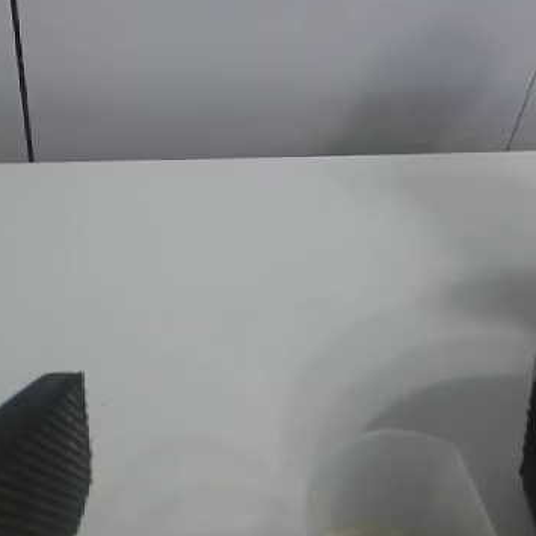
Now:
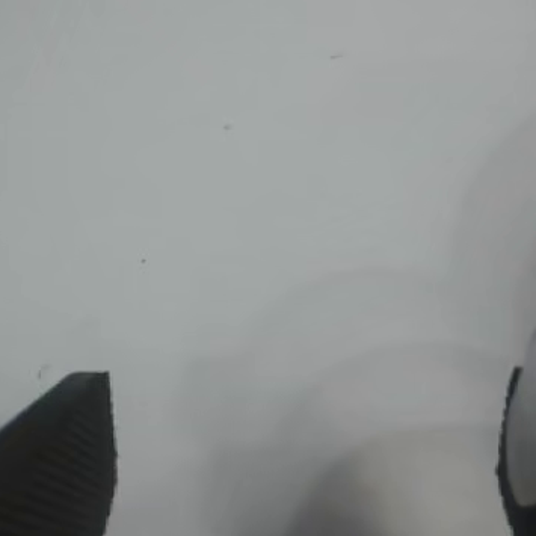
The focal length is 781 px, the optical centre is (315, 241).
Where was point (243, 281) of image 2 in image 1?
[177, 408]
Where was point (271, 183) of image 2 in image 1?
[200, 345]
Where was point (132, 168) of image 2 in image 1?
[113, 324]
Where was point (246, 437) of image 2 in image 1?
[170, 503]
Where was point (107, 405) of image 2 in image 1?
on the gripper
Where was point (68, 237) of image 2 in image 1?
[71, 367]
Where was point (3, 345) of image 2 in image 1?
hidden
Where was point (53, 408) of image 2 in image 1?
on the gripper
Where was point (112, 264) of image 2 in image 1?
[97, 388]
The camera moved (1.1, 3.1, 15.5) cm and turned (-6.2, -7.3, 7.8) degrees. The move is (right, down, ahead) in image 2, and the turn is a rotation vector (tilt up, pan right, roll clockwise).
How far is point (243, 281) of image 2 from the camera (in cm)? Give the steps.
Same point in image 1: (177, 408)
Lens distortion: small
Without the rotation = (177, 408) rotated by (6.2, 7.3, -7.8) degrees = (297, 330)
Disparity in x = 297 - 243 = 54 px
Pixels from centre = 297 - 315 = -18 px
Depth = (focal length · move right - pixels from centre · move ahead) / disparity = (781 · 1.1 - (-18) · 15.5) / 54 = (859.1 - (-279)) / 54 = 1138.1 / 54 = 21.1 cm
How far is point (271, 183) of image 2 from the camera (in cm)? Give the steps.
Same point in image 1: (200, 345)
Lens distortion: small
Without the rotation = (200, 345) rotated by (6.2, 7.3, -7.8) degrees = (310, 267)
Disparity in y = 267 - 183 = 84 px
Pixels from centre = 267 - 241 = 26 px
Depth = (focal length · move down - pixels from centre · move ahead) / disparity = (781 · 3.1 - 26 · 15.5) / 84 = (2421.1 - 403) / 84 = 2018.1 / 84 = 24.0 cm
